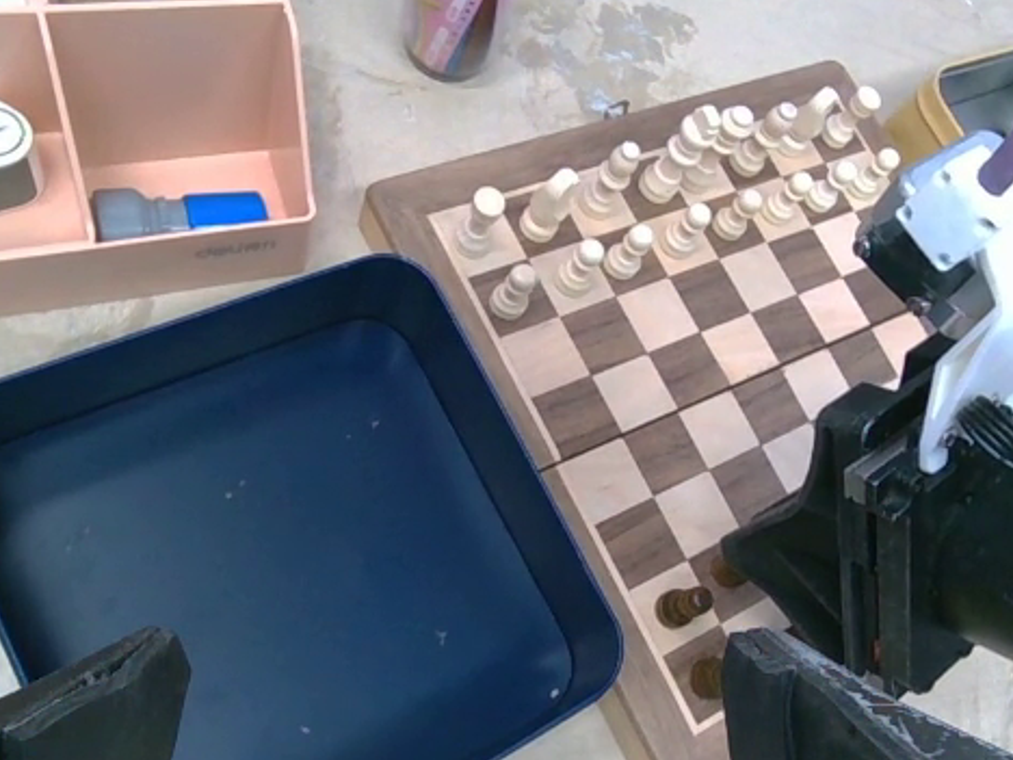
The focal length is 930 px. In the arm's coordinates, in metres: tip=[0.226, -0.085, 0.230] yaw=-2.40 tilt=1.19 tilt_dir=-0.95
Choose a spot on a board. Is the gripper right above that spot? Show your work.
Board: at (669, 375)
Where the gripper would land: (320, 746)
Error right in the picture ≈ 0.137 m
Error up in the picture ≈ 0.159 m
Picture right, in the arm's axes = (cos(yaw), sin(yaw)) = (cos(-2.40), sin(-2.40)) = (-0.737, -0.675)
Picture up, in the arm's axes = (-sin(yaw), cos(yaw)) = (0.675, -0.737)
Move = error right × picture right + error up × picture up = 0.137 × (-0.737, -0.675) + 0.159 × (0.675, -0.737) = (0.006, -0.210) m
Target = tip + move = (0.226, -0.085) + (0.006, -0.210) = (0.232, -0.295) m
Distance to move = √(0.006² + (-0.210)²) = 0.210 m
Lined up (within 0.02 m)? 0.210 ≥ 0.02, so no
